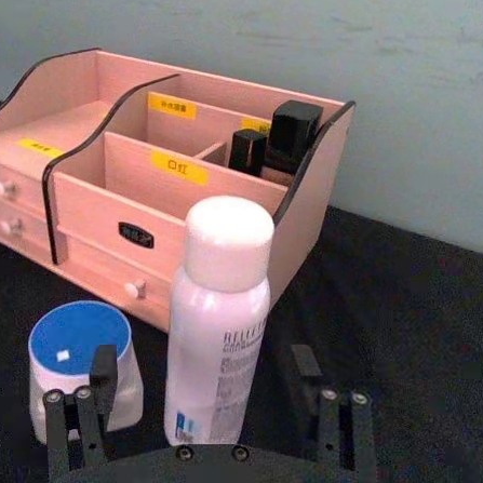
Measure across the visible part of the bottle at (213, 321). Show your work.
Real span ≈ 4.1 cm
Edge pixels: (170, 319), (265, 324)
Span in the image = √((265 - 170)² + (324 - 319)²) = 95 px
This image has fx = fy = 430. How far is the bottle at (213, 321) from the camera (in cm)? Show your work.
Depth = focal length · real span / span in the image = 430 · 4.1 / 95 = 18.6 cm
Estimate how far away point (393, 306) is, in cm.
33.9
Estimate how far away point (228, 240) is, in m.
0.16
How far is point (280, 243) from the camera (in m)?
0.28
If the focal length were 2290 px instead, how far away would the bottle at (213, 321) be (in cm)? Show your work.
Depth = focal length · real span / span in the image = 2290 · 4.1 / 95 = 98.8 cm
